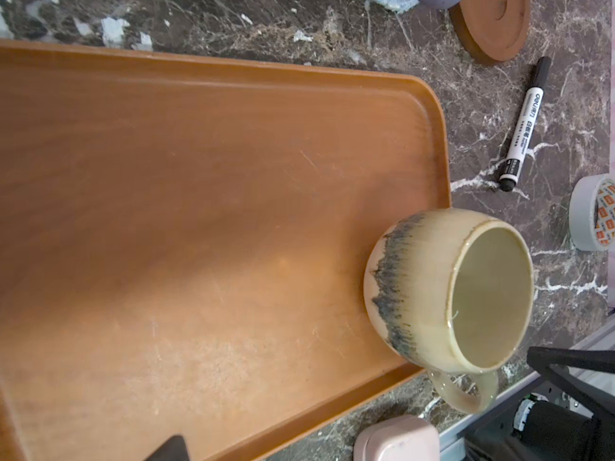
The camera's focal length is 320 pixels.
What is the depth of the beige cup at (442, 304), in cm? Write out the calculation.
Actual span ~ 9.2 cm
Opposite edges: (415, 363), (484, 214)
Span in the image = sqrt((484 - 415)**2 + (363 - 214)**2) = 164 px
Distance = focal length * actual span / span in the image = 320 * 9.2 / 164 = 18.0 cm
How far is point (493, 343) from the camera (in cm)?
20.9
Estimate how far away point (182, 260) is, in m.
0.181
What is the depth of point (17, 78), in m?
0.142
